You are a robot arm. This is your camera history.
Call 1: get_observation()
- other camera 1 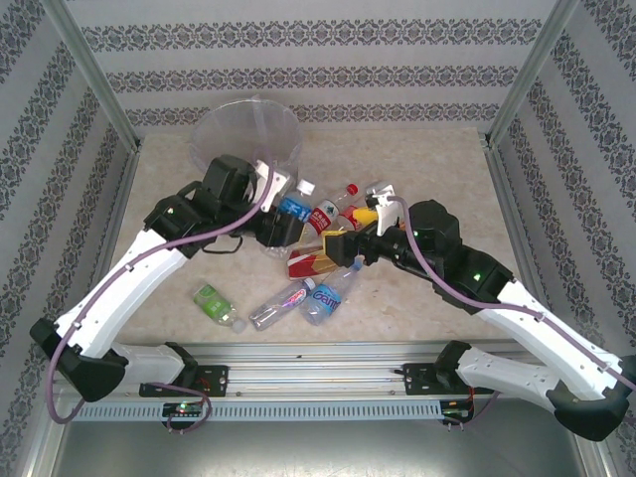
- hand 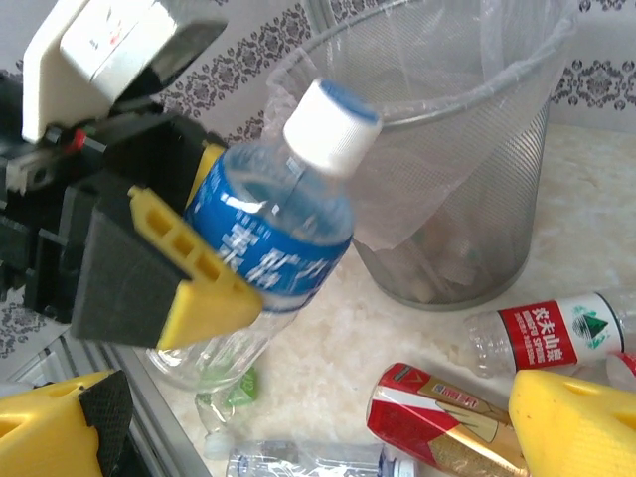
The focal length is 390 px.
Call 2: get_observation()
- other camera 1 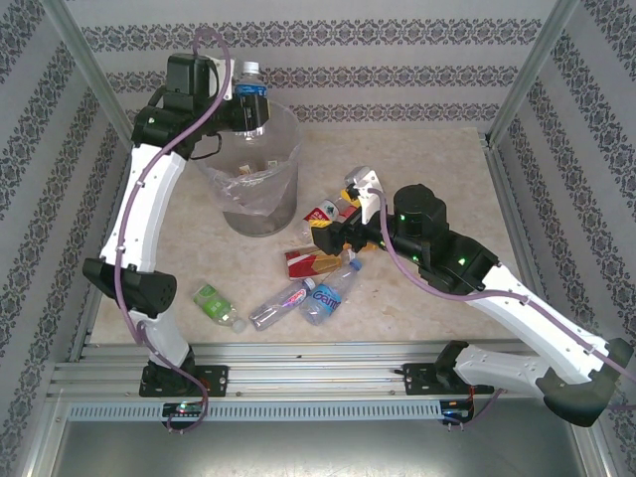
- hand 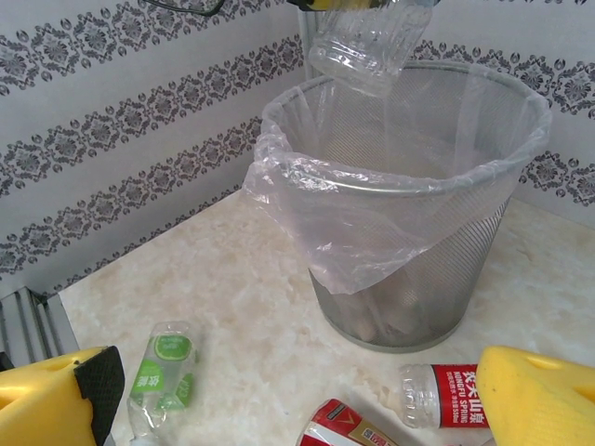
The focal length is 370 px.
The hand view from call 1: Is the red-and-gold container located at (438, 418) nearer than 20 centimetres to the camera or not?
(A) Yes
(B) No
(B)
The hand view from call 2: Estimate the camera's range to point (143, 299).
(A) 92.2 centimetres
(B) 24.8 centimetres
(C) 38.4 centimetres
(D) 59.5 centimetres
(D)
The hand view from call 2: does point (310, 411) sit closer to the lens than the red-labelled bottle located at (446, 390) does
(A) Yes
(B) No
(B)
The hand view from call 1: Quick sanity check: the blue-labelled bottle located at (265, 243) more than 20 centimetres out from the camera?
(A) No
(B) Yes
(A)
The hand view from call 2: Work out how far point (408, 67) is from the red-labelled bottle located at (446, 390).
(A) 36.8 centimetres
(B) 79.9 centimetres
(A)
